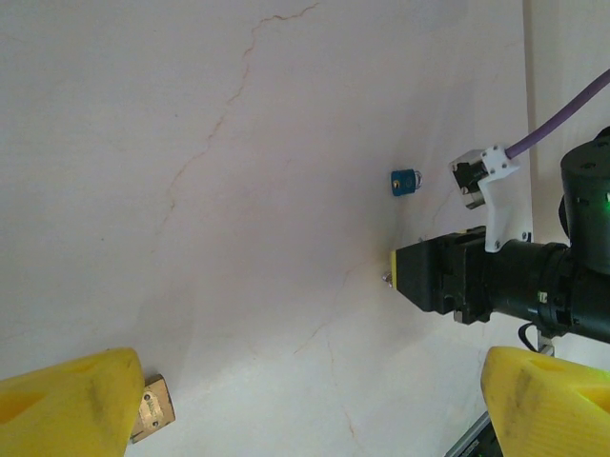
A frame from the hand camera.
(1) To decrease the distance from the brass padlock at (153, 409), which vertical direction in the image should the gripper take? Answer in JSON.
Solution: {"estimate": "down"}
(2) To get the blue padlock at (407, 182) over to the brass padlock at (153, 409), would it have to move closer to the camera or farther from the camera? Answer in JSON.
Solution: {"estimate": "closer"}
(3) In comparison with the blue padlock at (407, 182), is the brass padlock at (153, 409) positioned left or right in the photo? Answer in JSON.
Solution: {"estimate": "left"}
(4) quick one: in the image, would the blue padlock at (407, 182) go down or up to get to the brass padlock at (153, 409)? Answer in JSON.
Solution: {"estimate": "down"}
